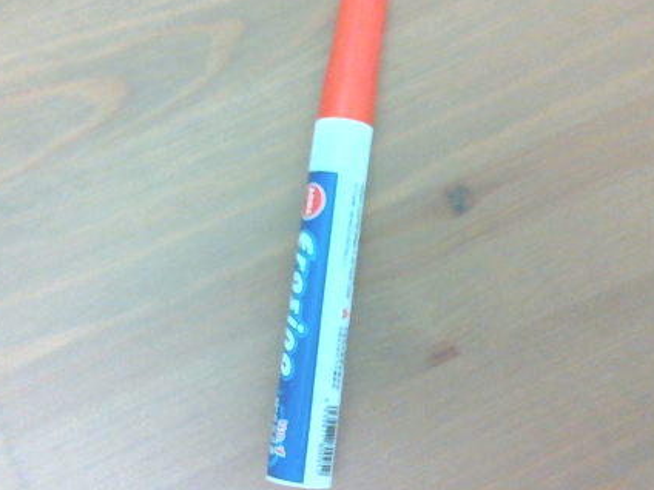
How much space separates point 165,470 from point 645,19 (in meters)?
0.181

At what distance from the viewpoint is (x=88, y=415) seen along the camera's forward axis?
9.49 inches

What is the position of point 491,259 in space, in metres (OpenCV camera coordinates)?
(0.044, 0.004, 0.256)

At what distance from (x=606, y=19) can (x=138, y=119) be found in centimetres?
13.4

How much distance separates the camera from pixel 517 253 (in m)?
0.257

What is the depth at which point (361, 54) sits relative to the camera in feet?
0.817

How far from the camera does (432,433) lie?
0.815 ft

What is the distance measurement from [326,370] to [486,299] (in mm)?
50

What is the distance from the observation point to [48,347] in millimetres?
242

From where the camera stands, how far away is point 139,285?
0.247m

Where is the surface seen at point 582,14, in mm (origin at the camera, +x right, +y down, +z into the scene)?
(72, -65, 267)

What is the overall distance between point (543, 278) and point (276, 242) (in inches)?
2.85

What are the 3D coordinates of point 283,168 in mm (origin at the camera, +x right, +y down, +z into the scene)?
(-12, -21, 254)

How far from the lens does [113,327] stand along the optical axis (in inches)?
9.63

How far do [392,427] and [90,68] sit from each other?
12.7 cm

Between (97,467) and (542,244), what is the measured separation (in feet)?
0.431

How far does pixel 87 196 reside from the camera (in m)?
0.249

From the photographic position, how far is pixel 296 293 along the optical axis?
0.780ft
